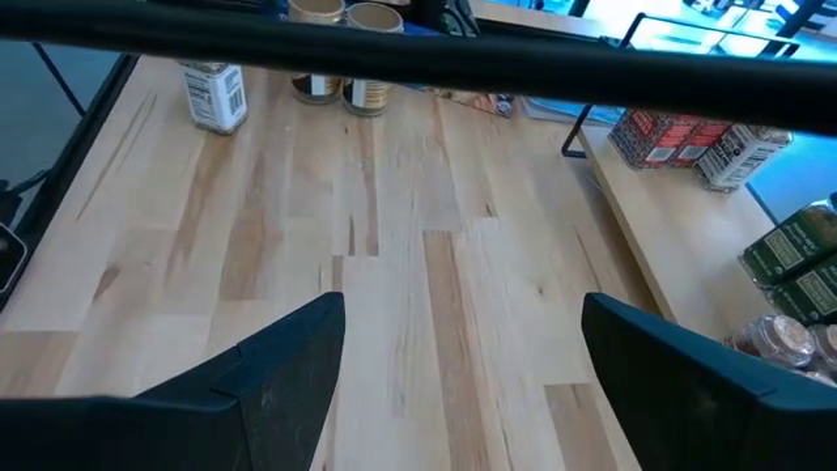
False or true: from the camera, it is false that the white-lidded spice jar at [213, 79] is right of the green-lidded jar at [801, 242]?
true

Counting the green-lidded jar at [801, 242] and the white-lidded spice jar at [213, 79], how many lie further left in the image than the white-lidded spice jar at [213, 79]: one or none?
none

